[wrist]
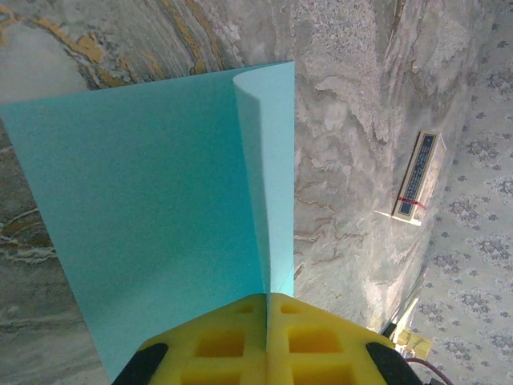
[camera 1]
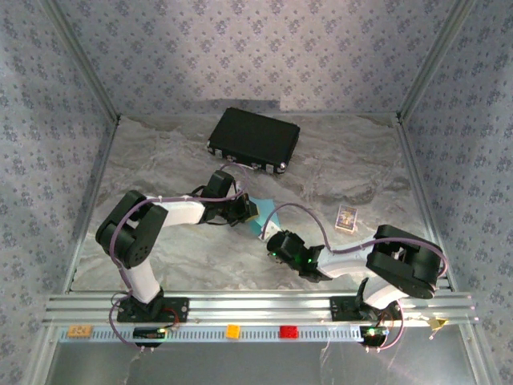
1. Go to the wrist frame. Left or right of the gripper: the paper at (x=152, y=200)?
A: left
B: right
A
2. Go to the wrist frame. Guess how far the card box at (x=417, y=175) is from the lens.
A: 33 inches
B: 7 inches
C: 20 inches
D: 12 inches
D
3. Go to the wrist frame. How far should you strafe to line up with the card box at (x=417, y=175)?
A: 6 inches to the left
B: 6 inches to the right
B
